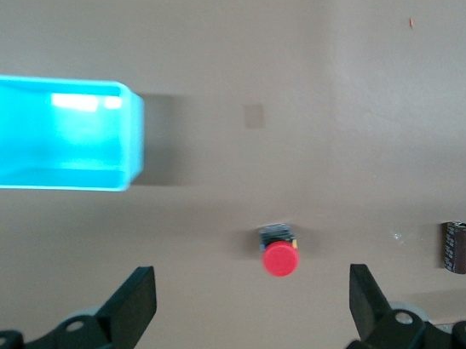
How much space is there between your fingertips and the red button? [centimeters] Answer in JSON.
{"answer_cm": 19.1}
